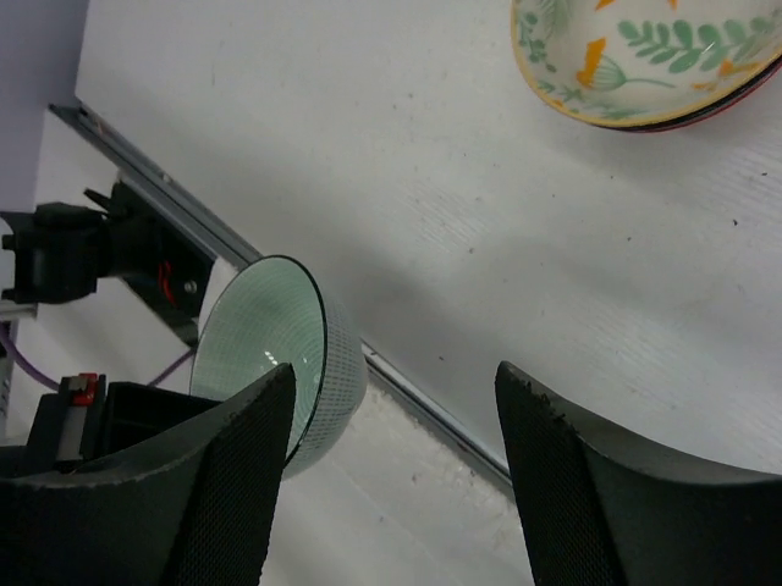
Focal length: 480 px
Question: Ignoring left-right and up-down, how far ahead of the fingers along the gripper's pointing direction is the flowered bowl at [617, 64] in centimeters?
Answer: 16.0 centimetres

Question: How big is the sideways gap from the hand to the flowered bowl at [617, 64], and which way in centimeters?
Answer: 10.9 centimetres right

